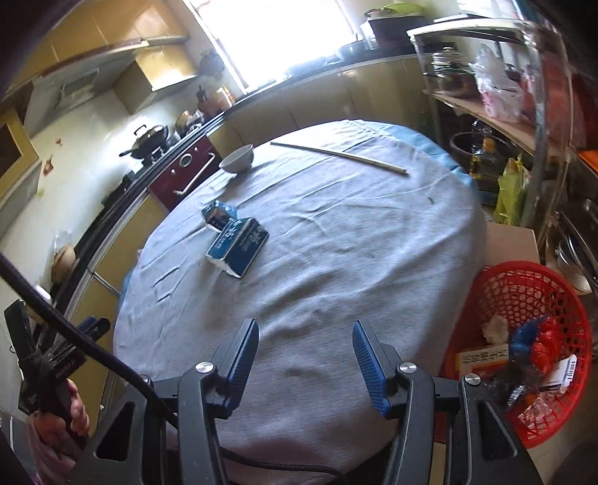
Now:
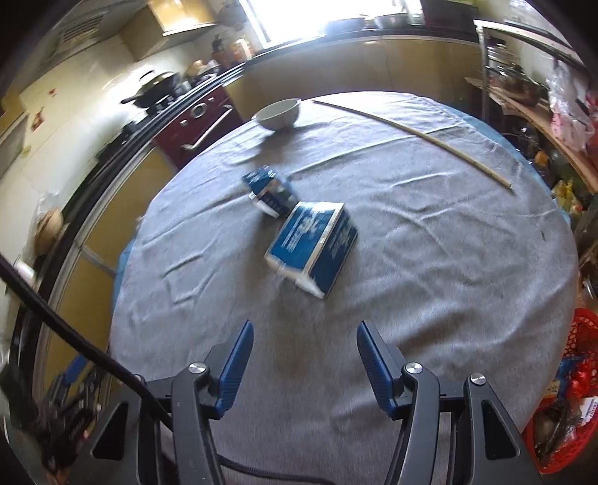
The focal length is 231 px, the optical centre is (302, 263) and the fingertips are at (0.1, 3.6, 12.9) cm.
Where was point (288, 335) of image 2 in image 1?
[216, 305]
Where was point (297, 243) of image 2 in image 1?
[222, 245]
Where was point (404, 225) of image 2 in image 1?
[300, 222]
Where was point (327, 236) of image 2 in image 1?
[238, 237]
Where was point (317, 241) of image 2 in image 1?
[233, 241]
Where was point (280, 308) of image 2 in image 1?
[215, 289]
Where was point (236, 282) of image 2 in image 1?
[195, 279]
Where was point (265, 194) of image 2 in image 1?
[212, 219]
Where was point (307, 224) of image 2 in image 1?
[230, 232]
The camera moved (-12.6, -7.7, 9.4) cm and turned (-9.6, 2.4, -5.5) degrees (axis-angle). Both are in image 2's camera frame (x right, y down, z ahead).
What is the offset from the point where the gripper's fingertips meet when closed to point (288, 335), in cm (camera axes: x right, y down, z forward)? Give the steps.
Same point in image 1: (216, 305)
Lens distortion: too large to triangulate
Depth: about 22.2 cm
Right of the camera: about -1.5 cm
Down from the camera: about 7.3 cm
Offset = (right, down, depth) - fingertips = (-1.5, 7.3, 22.2) - (0.1, 3.6, 12.9) = (-1.6, 3.7, 9.3) cm
Between the fingers? no
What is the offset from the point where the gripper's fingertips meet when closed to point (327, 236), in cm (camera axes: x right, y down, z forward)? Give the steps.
Same point in image 1: (238, 237)
Lens distortion: small
Without the rotation = (238, 237) rotated by (9.6, -2.4, 5.5) degrees = (230, 189)
Parallax in x = 230 - 327 = -97 px
Pixels from centre = 230 - 302 = -72 px
Depth = (focal length * move right - pixels from centre * move ahead) / parallax = (231 * (-12.6) - (-72) * 9.4) / (-97) = (-2910.6 - (-676.8)) / (-97) = -2233.8 / (-97) = 23.0 cm
Right of the camera = (x - centre x) * depth / focal length = (327 - 302) * 23.0 / 231 = 2.5 cm
Down from the camera = (y - centre y) * depth / focal length = (236 - 263) * 23.0 / 231 = -2.7 cm
Offset = (right, down, depth) - fingertips = (2.5, -2.7, 23.0) - (0.1, 3.6, 12.9) = (2.4, -6.3, 10.1) cm
Between the fingers? no
